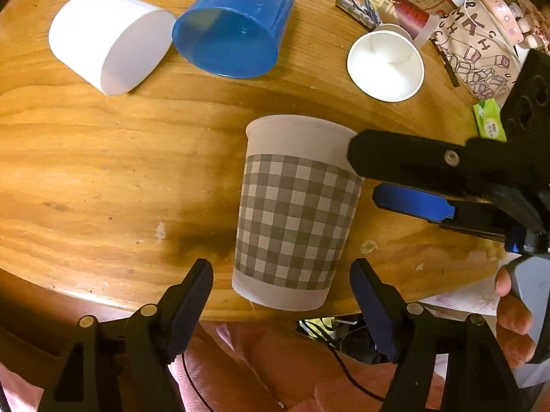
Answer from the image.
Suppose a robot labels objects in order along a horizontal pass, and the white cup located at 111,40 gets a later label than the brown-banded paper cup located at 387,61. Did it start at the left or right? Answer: Right
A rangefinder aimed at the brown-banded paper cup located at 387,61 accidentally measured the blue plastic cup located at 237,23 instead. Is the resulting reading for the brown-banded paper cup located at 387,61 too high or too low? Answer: Too low
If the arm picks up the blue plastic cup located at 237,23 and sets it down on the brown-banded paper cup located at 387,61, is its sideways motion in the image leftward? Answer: No
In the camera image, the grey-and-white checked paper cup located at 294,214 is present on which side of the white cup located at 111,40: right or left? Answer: Right
